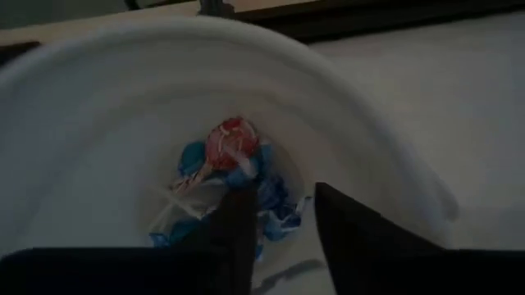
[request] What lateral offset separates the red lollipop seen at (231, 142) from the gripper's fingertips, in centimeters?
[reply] I'd say 3.0 cm to the left.
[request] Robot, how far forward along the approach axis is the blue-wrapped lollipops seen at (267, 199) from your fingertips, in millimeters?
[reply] Approximately 46 mm.
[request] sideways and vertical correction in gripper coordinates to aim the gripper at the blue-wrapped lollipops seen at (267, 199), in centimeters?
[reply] Shift 0.9 cm to the left and 2.9 cm down.
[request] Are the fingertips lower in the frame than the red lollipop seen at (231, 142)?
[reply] Yes.
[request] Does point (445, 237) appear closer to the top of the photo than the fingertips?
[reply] No.
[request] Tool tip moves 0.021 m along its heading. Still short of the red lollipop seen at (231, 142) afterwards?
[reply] yes
